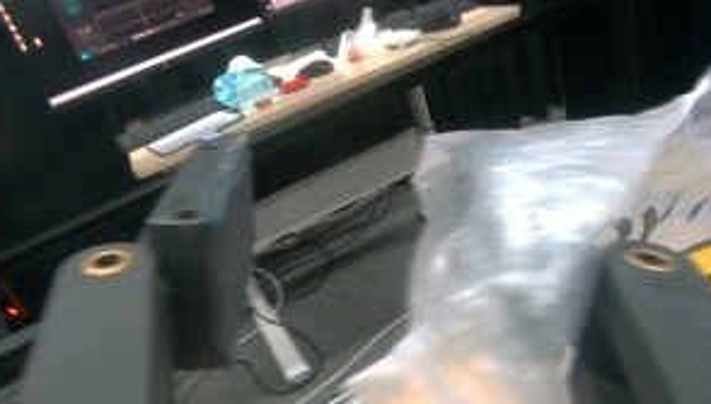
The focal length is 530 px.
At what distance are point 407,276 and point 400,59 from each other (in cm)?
79.0

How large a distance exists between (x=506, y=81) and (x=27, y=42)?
5.977 ft

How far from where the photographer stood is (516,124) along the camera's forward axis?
2.422 metres

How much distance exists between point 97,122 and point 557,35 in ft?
4.266

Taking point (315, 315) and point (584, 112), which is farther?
point (315, 315)

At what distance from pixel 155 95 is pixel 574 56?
111.2 cm

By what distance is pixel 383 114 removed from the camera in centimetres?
179.0

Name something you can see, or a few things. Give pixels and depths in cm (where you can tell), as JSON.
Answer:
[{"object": "bag", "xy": [559, 272]}, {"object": "desk", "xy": [320, 90], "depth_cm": 117.4}]

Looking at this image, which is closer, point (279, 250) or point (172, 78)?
point (172, 78)

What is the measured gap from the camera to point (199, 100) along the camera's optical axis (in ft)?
4.501

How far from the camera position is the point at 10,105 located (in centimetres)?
148.7

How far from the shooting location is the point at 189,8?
136.8 centimetres

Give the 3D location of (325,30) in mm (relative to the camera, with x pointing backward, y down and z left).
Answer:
(-1564, -509, 93)

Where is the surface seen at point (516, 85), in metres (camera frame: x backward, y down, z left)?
(-2.357, -0.509, -0.701)

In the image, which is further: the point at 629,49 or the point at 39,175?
the point at 39,175

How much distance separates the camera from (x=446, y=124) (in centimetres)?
222.8

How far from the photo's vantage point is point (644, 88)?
1.309 metres

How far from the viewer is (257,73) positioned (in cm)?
121.9
